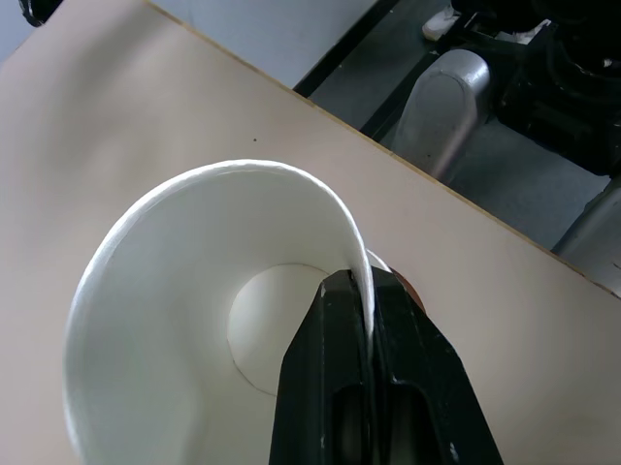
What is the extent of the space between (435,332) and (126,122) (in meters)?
0.365

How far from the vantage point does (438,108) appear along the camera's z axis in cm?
40.1

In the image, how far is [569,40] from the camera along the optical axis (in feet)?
1.080

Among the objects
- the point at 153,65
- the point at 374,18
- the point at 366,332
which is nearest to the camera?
the point at 366,332

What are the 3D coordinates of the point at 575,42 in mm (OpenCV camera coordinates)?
(228, -166, 324)

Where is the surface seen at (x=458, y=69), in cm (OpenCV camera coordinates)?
(14.8, -16.6, 38.0)

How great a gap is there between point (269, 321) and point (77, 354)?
0.072 m

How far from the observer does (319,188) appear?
0.257 ft

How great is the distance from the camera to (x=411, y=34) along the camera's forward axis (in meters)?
1.034

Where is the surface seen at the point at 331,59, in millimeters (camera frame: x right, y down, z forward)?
(56, -476, 1036)

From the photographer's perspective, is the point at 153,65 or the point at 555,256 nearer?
the point at 555,256

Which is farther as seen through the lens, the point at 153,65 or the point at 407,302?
the point at 153,65

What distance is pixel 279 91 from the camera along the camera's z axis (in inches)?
12.78

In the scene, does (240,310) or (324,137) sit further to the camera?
(324,137)

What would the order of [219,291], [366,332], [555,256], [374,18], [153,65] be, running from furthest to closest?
[374,18] > [153,65] > [555,256] > [219,291] > [366,332]

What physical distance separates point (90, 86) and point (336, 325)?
1.362ft

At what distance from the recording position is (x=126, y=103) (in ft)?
1.178

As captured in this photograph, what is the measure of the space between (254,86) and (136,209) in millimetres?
279

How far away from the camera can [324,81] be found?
1.058 m

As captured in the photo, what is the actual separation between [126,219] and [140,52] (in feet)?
1.201

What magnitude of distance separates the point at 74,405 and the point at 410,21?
3.912 feet

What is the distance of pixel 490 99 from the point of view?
15.78 inches

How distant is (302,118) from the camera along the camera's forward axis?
0.314 meters
